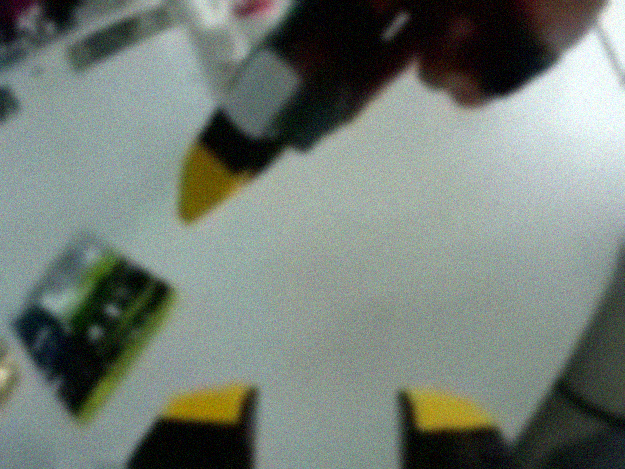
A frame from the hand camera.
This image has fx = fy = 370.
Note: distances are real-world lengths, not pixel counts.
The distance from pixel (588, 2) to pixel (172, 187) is 343 mm.
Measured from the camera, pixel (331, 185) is 299 mm away.
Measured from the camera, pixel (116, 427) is 182 mm away.
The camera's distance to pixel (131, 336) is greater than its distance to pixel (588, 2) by 145 mm.
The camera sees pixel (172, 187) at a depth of 336 mm.
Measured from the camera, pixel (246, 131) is 141 mm away.
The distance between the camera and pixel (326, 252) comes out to 252 mm.
